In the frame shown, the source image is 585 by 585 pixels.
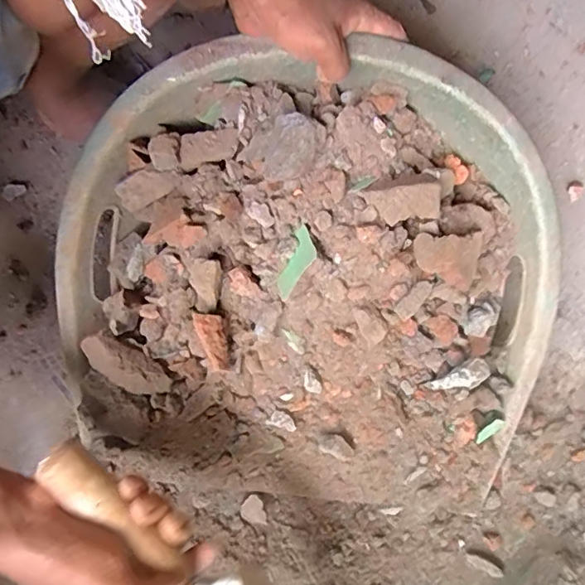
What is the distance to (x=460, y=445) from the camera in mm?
467

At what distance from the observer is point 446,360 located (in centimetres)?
47.4

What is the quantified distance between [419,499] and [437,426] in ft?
0.22

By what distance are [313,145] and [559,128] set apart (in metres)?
0.37

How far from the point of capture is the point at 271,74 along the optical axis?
18.17 inches

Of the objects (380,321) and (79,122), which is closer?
(380,321)

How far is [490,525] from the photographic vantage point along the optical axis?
1.612 feet

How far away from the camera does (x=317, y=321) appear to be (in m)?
0.46

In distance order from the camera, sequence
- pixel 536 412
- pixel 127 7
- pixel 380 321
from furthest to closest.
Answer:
pixel 536 412 → pixel 380 321 → pixel 127 7

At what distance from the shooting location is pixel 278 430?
0.47 meters

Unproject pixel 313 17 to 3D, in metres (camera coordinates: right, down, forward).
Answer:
(0.016, -0.203, 0.391)

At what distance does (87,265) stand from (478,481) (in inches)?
15.96

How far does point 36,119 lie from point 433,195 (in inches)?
17.92

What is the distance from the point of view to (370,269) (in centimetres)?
45.1

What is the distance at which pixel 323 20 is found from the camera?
0.39m

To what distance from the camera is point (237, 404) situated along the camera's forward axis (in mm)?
466

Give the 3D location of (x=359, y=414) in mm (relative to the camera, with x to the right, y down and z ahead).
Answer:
(60, 110, 476)

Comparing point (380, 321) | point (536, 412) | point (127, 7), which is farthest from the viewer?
point (536, 412)

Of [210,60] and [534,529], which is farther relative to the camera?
[534,529]

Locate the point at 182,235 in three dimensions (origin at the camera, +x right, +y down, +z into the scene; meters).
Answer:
(-0.092, -0.048, 0.445)

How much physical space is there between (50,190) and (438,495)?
1.654 feet

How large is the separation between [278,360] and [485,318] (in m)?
0.19
